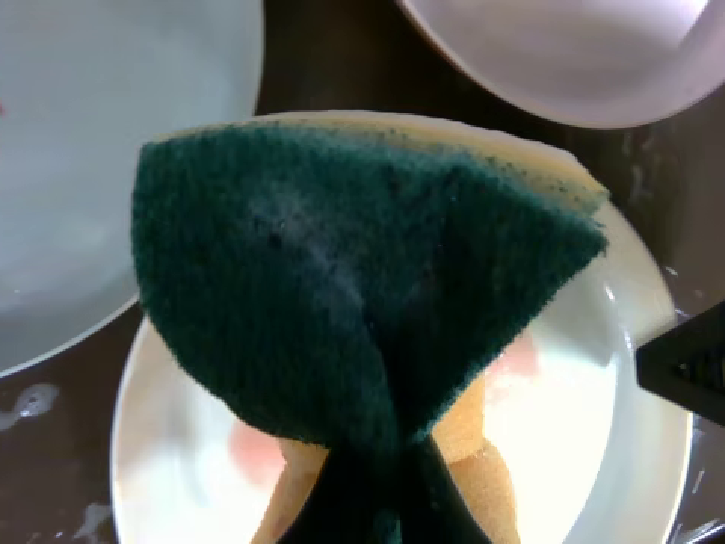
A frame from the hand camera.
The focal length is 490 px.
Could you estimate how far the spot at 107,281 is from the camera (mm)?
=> 148
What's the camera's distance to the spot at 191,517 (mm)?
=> 153
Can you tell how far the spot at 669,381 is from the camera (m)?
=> 0.166
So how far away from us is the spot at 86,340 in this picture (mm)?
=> 147
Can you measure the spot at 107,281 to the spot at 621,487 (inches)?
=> 7.8
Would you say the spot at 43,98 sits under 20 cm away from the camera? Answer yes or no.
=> Yes.
